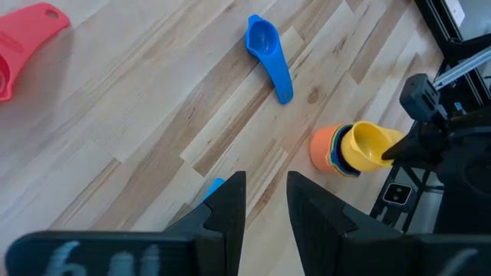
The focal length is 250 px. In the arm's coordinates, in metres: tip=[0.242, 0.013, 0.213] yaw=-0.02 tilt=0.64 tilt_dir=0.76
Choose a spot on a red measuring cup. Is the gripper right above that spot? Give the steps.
Red measuring cup: pixel (29, 25)
Where the gripper would land: (171, 169)
Gap right in the picture ≈ -0.141 m
Gap up in the picture ≈ 0.140 m
Picture right, in the arm's axes = (cos(yaw), sin(yaw)) = (cos(-0.02), sin(-0.02)) = (1.000, -0.020)
Picture up, in the arm's axes = (-sin(yaw), cos(yaw)) = (0.020, 1.000)
Move = gap right × picture right + gap up × picture up = -0.141 × (1.000, -0.020) + 0.140 × (0.020, 1.000) = (-0.138, 0.143) m
Target = tip + move = (0.242, 0.013) + (-0.138, 0.143) = (0.104, 0.156) m
Distance to move = √((-0.138)² + 0.143²) = 0.199 m
Lined up (within 0.02 m)? 0.199 ≥ 0.02, so no
